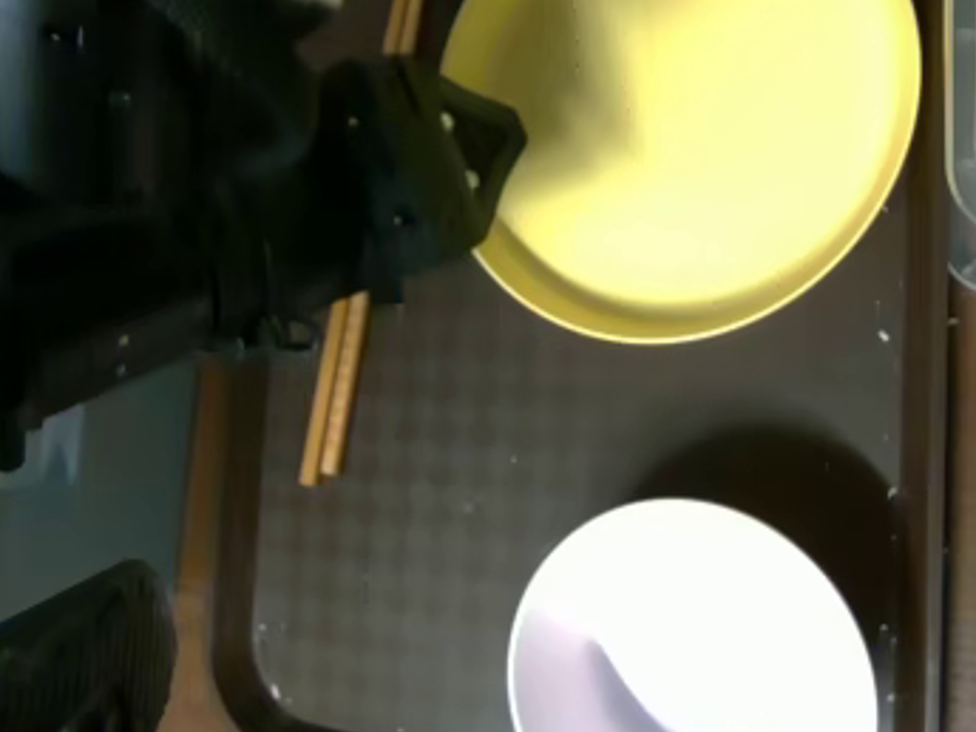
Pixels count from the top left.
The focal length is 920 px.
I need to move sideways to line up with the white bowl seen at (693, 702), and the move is 2.7 cm to the right.
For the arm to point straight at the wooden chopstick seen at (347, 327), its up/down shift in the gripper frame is 9.7 cm down.
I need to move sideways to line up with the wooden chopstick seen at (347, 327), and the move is 11.5 cm to the left.
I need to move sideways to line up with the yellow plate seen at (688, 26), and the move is 2.6 cm to the right.
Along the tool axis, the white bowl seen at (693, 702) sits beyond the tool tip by 16.5 cm.
